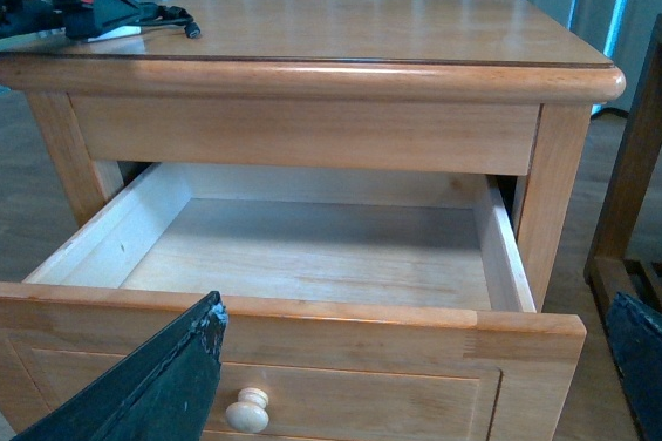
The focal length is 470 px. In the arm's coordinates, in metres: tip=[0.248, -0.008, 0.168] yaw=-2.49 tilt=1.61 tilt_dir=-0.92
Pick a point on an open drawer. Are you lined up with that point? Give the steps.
Open drawer: at (347, 318)
Where the gripper would land if it went straight down: below the image
Error right in the image: about -0.023 m
Error up in the image: about 0.109 m
Image right, in the arm's axes = (cos(yaw), sin(yaw)) = (cos(-2.49), sin(-2.49)) = (-0.795, -0.606)
Image up, in the arm's axes = (-sin(yaw), cos(yaw)) = (0.606, -0.795)
Move = error right * image right + error up * image up = -0.023 * (-0.795, -0.606) + 0.109 * (0.606, -0.795) = (0.084, -0.073) m
Goal = tip + move = (0.248, -0.008) + (0.084, -0.073) = (0.332, -0.081) m
Distance to move = sqrt(0.084^2 + (-0.073)^2) = 0.111 m
Lined up (within 0.02 m)? 0.111 >= 0.02, so no
